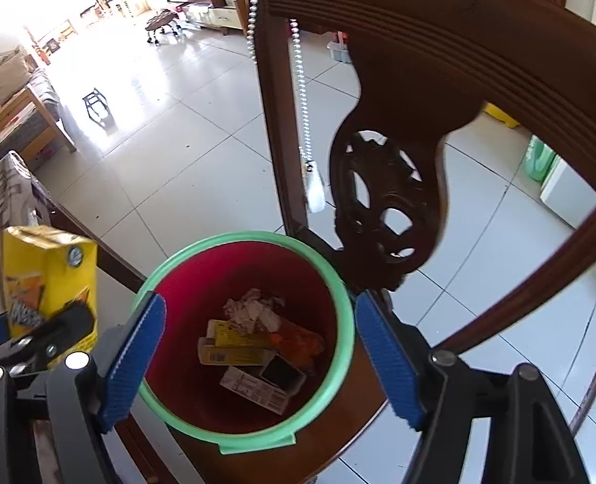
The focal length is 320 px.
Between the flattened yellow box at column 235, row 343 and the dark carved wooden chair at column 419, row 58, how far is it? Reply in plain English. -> Around 432 mm, point to point.
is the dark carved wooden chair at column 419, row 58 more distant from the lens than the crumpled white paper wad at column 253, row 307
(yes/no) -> no
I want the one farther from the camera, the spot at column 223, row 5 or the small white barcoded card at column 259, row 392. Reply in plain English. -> The spot at column 223, row 5 is the farther one.
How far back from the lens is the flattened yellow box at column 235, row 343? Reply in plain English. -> 461 mm or so.
